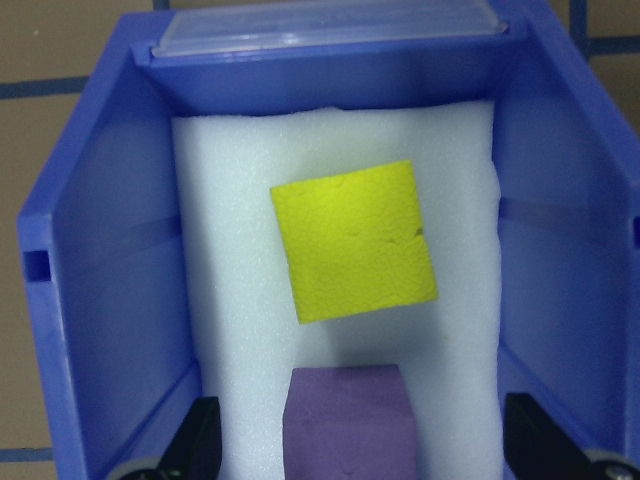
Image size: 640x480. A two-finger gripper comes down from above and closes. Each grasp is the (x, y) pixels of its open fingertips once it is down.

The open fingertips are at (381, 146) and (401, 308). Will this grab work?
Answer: Yes

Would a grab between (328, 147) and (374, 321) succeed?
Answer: Yes

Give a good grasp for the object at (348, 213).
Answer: [[268, 252], [436, 218]]

